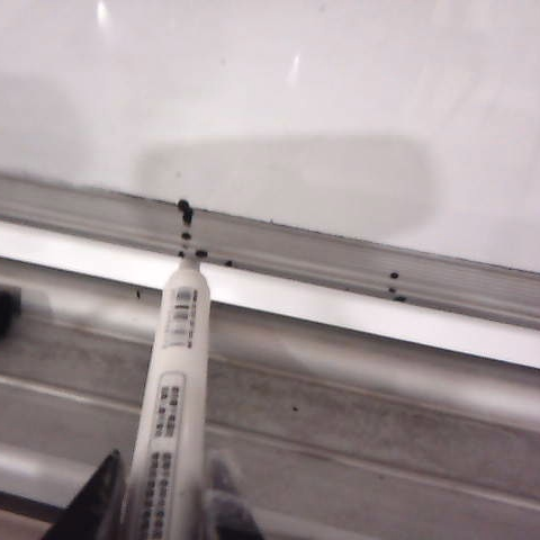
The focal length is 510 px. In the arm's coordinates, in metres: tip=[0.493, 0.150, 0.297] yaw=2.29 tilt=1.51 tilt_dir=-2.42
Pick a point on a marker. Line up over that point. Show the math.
Marker: pixel (177, 384)
Where the gripper would land: (161, 485)
Gap right in the picture ≈ 0.001 m
Gap up in the picture ≈ 0.026 m
Picture right, in the arm's axes = (cos(yaw), sin(yaw)) = (cos(2.29), sin(2.29)) = (-0.659, 0.752)
Picture up, in the arm's axes = (-sin(yaw), cos(yaw)) = (-0.752, -0.659)
Move = gap right · picture right + gap up · picture up = 0.001 · (-0.659, 0.752) + 0.026 · (-0.752, -0.659) = (-0.020, -0.016) m
Target = tip + move = (0.493, 0.150) + (-0.020, -0.016) = (0.473, 0.134) m
Length of the move = √((-0.020)² + (-0.016)²) = 0.026 m
Already lined up (within 0.02 m)? 0.026 ≥ 0.02, so no
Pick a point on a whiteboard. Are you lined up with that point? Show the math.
Whiteboard: pixel (291, 91)
Where the gripper would land: (161, 485)
Gap right in the picture ≈ 0.027 m
Gap up in the picture ≈ 0.069 m
Picture right, in the arm's axes = (cos(yaw), sin(yaw)) = (cos(2.29), sin(2.29)) = (-0.659, 0.752)
Picture up, in the arm's axes = (-sin(yaw), cos(yaw)) = (-0.752, -0.659)
Move = gap right · picture right + gap up · picture up = 0.027 · (-0.659, 0.752) + 0.069 · (-0.752, -0.659) = (-0.070, -0.025) m
Target = tip + move = (0.493, 0.150) + (-0.070, -0.025) = (0.423, 0.125) m
Length of the move = √((-0.070)² + (-0.025)²) = 0.074 m
Lined up (within 0.02 m)? 0.074 ≥ 0.02, so no
